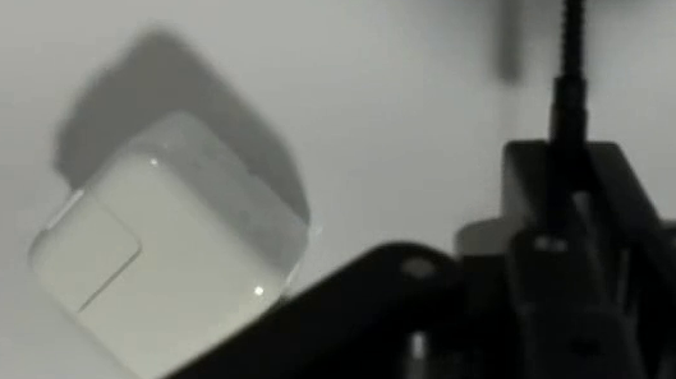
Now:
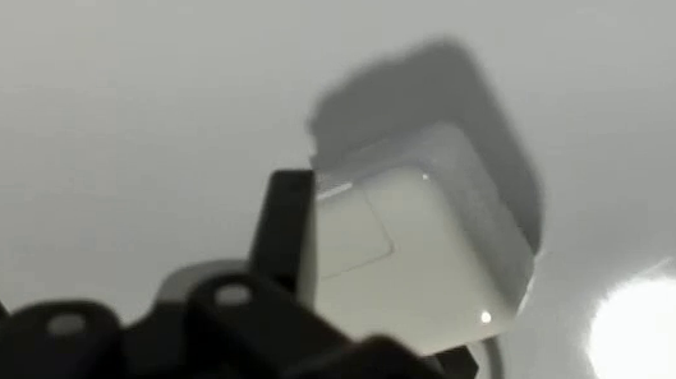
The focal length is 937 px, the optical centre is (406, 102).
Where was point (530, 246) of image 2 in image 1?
[298, 216]
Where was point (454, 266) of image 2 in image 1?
[207, 242]
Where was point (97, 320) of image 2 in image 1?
on the gripper
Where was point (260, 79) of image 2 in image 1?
out of view
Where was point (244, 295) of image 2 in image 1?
on the gripper
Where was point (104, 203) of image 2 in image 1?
out of view
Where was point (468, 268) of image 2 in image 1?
[222, 241]
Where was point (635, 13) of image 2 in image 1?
out of view
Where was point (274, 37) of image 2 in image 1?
out of view
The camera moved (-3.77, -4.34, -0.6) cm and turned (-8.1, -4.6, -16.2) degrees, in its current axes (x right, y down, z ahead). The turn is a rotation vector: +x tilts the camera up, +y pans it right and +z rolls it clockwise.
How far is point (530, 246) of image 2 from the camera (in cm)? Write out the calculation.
Same point in image 1: (298, 216)
Lens distortion: small
Without the rotation = (298, 216) rotated by (8.1, 4.6, 16.2) degrees = (365, 61)
Parallax in y = 61 − 246 = -185 px
Pixels from centre = 61 − 102 = -41 px
Depth = (focal length × move down − pixels from centre × move ahead) / parallax = (937 × (-4.34) − (-41) × (-0.6)) / (-185) = (-4066.58 − 24.6) / (-185) = -4091.18 / (-185) = 22.1 cm
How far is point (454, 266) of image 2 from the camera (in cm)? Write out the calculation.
Same point in image 1: (207, 242)
Lens distortion: small
Without the rotation = (207, 242) rotated by (8.1, 4.6, 16.2) degrees = (273, 60)
Parallax in y = 60 − 266 = -206 px
Pixels from centre = 60 − 102 = -42 px
Depth = (focal length × move down − pixels from centre × move ahead) / parallax = (937 × (-4.34) − (-42) × (-0.6)) / (-206) = (-4066.58 − 25.2) / (-206) = -4091.78 / (-206) = 19.9 cm
